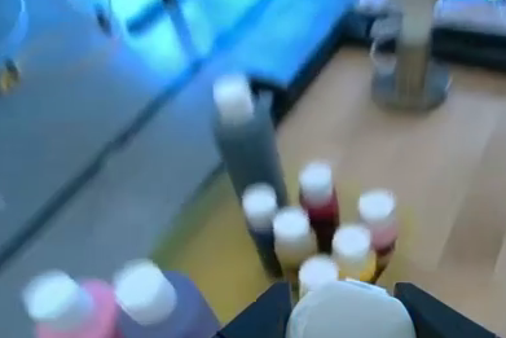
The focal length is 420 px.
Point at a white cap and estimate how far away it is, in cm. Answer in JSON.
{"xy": [146, 294], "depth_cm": 21.7}
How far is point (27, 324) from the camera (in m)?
1.360
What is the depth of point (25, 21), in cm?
269.0
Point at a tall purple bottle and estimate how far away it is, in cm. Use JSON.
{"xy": [170, 321], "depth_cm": 23.2}
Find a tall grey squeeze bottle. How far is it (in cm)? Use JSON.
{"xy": [243, 127], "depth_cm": 32.1}
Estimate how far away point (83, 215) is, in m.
1.627
